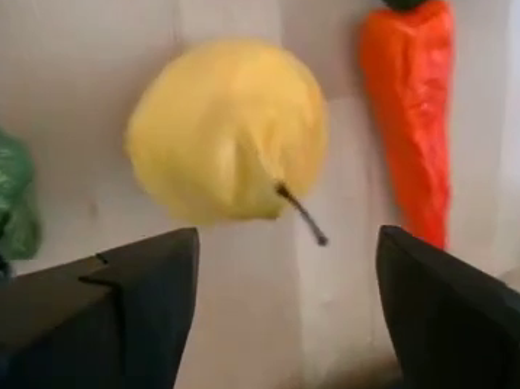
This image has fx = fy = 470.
| required jaw opening for the yellow pear-like fruit seen at <227, 129> | 3.0 inches |
